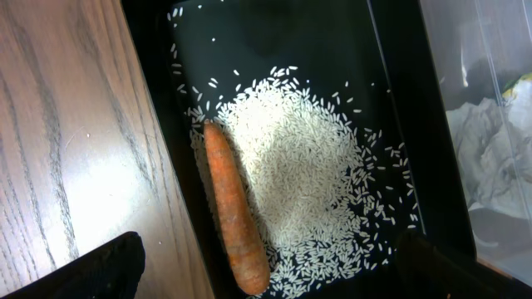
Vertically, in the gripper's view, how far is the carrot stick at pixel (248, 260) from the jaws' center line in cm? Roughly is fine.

down by 8

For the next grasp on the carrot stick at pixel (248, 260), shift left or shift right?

left

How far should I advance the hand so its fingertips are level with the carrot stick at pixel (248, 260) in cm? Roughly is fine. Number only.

6

